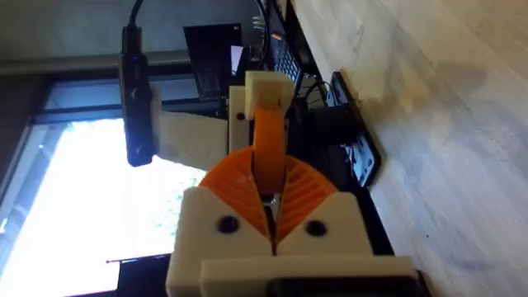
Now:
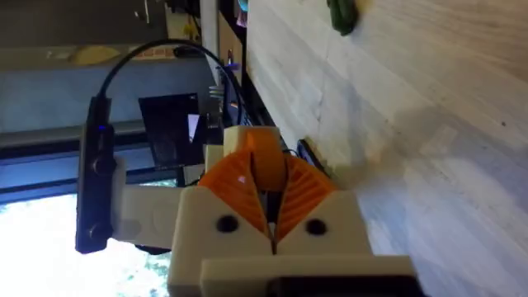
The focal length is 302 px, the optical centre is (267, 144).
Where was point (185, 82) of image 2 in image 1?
[230, 11]
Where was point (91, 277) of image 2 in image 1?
[145, 191]
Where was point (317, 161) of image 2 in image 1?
[349, 94]
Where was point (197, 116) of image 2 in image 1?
[241, 48]
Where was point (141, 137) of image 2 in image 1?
[187, 67]
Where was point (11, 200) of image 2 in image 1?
[76, 119]
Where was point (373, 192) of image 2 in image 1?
[398, 126]
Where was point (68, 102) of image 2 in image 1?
[119, 29]
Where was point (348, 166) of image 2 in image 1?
[378, 99]
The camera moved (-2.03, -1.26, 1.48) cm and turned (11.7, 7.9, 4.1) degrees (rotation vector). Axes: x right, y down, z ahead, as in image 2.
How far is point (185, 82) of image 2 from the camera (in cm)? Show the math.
In image 1: (230, 11)
Lens distortion: small
With the camera's turn undone = (230, 11) rotated by (-11.7, -7.9, -4.1) degrees = (183, 81)
Parallax in x = 183 - 185 = -2 px, too small to triangulate
Depth by eye: about 294.3 cm
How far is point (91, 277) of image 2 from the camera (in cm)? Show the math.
In image 1: (145, 191)
Lens distortion: small
With the camera's turn undone = (145, 191) rotated by (-11.7, -7.9, -4.1) degrees = (90, 275)
Parallax in y = 275 - 277 = -2 px, too small to triangulate
Depth by eye: about 260.7 cm
